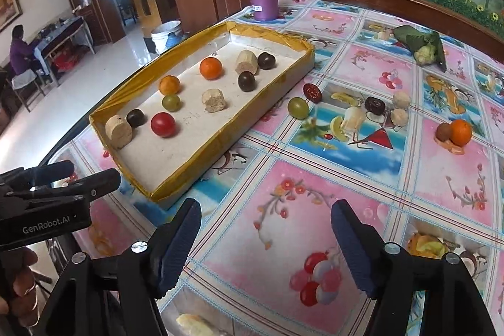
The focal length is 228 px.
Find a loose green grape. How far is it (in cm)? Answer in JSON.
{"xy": [298, 107], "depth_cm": 25.5}
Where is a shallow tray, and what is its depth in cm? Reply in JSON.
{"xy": [176, 189], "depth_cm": 19.5}
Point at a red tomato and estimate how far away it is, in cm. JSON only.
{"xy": [163, 124], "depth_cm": 24.6}
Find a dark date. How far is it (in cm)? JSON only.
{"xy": [375, 105], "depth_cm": 25.0}
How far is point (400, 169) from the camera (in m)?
0.207
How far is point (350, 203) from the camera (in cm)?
19.1
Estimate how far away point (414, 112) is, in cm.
25.7
